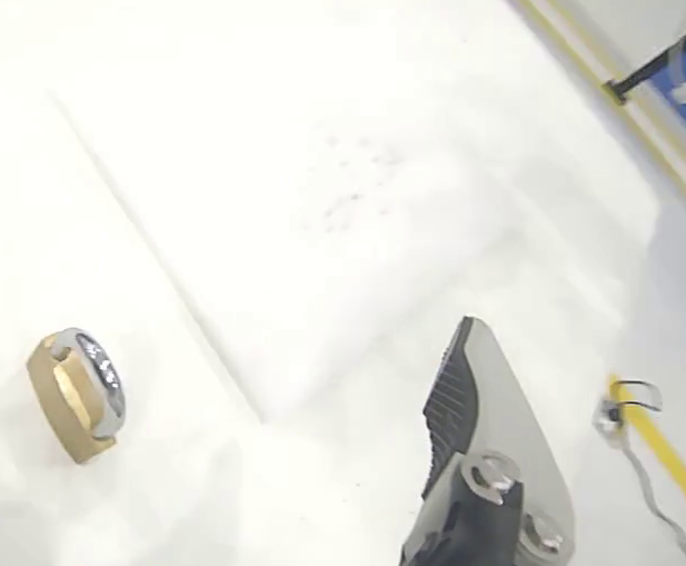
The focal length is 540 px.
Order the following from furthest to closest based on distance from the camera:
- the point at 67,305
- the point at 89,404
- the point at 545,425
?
the point at 545,425, the point at 67,305, the point at 89,404

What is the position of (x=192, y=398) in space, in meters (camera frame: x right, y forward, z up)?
(-0.065, 0.227, -0.051)

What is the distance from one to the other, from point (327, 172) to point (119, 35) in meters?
0.147

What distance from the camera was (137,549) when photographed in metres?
0.188

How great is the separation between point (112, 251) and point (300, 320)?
0.104 m

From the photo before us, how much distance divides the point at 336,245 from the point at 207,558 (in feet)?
0.598

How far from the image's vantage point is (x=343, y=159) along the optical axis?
13.95 inches

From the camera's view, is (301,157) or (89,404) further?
(301,157)

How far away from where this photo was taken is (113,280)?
222mm

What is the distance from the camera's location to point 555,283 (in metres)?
0.463

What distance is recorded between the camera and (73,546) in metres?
0.173

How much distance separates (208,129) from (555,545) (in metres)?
0.262

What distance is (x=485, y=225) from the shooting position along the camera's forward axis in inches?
16.93

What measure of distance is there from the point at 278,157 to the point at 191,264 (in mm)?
100

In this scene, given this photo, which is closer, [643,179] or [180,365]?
[180,365]

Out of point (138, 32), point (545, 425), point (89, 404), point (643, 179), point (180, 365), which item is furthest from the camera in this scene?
point (643, 179)

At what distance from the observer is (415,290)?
34.9 centimetres

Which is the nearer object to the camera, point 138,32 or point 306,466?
point 306,466

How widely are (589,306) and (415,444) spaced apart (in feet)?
0.817

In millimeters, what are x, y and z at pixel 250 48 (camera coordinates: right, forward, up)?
(-58, 343, 152)

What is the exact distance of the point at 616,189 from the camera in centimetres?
62.5

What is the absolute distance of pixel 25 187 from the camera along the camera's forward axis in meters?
0.210

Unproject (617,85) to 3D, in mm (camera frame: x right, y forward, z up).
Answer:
(1224, 2762, 897)
